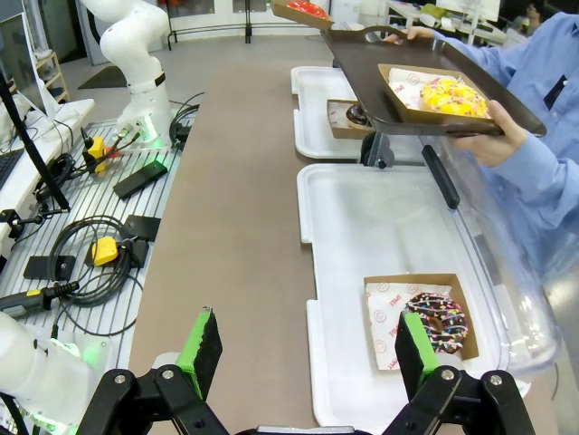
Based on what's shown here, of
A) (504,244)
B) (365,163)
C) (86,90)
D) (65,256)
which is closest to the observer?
(504,244)

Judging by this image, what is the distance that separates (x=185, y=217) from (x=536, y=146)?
0.54 meters

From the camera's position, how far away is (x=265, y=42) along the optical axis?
3594 mm

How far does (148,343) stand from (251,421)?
0.17 meters

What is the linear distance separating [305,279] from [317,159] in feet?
0.85

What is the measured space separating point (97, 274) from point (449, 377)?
2.318 feet

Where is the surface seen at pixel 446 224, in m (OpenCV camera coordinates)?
(0.271, -0.001, 0.523)

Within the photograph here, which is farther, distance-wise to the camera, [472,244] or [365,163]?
[365,163]

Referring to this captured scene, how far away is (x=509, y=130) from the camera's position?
324mm

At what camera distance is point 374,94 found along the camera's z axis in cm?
42.6

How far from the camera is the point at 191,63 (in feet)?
10.38

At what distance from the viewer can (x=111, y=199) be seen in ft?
2.54

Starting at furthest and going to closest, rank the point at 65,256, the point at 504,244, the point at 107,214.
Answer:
the point at 107,214, the point at 65,256, the point at 504,244

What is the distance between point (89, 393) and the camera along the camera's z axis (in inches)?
17.15

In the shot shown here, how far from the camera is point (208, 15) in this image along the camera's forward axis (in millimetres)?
3570

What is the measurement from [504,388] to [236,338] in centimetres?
37.0

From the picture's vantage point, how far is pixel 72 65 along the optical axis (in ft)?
11.73

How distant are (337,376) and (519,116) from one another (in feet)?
1.48

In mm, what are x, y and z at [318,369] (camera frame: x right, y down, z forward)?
(34, 170, 360)

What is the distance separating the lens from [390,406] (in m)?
0.34

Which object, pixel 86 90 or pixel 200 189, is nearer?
pixel 200 189

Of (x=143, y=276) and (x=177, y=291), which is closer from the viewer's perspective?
(x=177, y=291)

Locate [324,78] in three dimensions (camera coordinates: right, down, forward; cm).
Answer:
(10.1, -42.9, 89.1)
